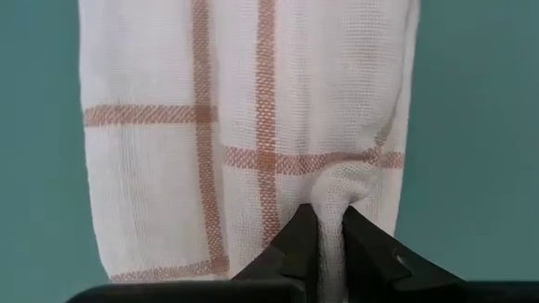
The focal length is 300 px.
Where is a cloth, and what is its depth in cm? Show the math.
Location: (246, 93)
Edges: (86, 154), (404, 154)
Size in pixels = 404 − 86 = 318 px
Actual size ≈ 12.8 cm
Depth = focal length × actual size / size in pixels = 300 × 12.8 / 318 = 12.1 cm
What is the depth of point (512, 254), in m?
0.144
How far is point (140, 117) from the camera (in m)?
0.122
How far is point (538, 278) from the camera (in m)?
0.147
